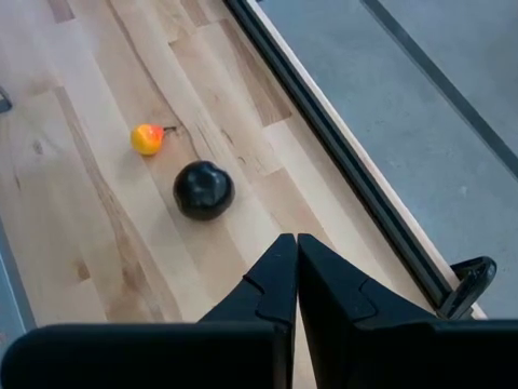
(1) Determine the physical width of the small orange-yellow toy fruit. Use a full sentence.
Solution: The real-world width of the small orange-yellow toy fruit is close to 1.2 inches.
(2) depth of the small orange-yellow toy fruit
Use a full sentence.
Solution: The depth of the small orange-yellow toy fruit is 14.1 inches.
